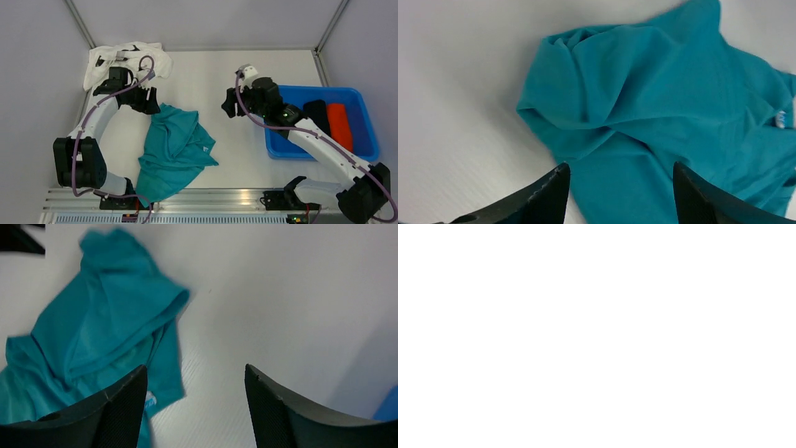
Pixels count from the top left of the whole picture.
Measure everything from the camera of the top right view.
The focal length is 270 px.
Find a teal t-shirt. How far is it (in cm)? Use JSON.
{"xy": [673, 106], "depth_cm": 24.5}
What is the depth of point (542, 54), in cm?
22.9
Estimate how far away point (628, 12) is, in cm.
25.6
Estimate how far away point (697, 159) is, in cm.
27.2
